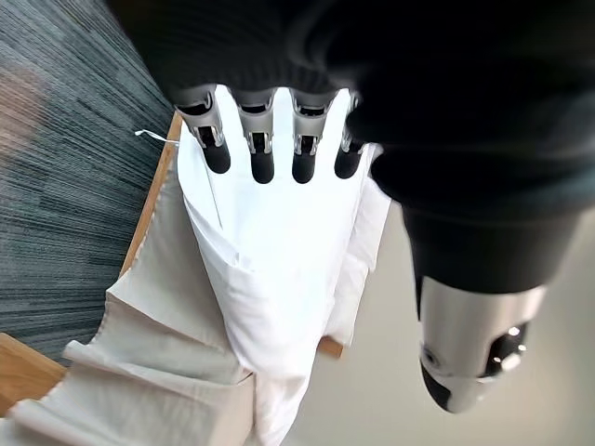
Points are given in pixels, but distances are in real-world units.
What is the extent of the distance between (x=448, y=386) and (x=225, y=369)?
0.461m

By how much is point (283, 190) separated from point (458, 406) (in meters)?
0.462

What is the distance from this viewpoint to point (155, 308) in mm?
556

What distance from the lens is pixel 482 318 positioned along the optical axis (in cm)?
11.0

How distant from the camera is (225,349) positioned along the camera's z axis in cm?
54.3

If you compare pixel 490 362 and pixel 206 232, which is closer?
pixel 490 362

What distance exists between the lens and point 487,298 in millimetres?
101

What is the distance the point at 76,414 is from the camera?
50.0cm

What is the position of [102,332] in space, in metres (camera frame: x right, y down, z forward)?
(-0.374, 0.173, 0.544)

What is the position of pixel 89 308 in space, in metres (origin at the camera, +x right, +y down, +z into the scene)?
(-0.618, 0.201, 0.845)

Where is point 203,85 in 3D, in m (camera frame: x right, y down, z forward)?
(-0.033, -0.051, 0.095)

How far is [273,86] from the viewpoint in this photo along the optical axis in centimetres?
9.1

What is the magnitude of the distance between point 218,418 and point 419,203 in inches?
22.81

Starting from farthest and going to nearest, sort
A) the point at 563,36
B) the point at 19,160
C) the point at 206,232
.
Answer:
1. the point at 19,160
2. the point at 206,232
3. the point at 563,36

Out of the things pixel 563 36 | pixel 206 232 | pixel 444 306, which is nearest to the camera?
pixel 563 36

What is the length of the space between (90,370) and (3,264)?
0.332 m

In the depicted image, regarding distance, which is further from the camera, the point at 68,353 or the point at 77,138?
the point at 77,138

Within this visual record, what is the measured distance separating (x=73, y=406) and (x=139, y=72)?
0.848 m

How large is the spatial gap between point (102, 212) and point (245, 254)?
0.604 meters

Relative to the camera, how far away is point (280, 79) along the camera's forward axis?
8.6 centimetres

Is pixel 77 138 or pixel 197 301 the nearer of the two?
pixel 197 301

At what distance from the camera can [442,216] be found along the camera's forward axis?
0.085 meters

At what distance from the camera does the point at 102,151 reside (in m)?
0.792
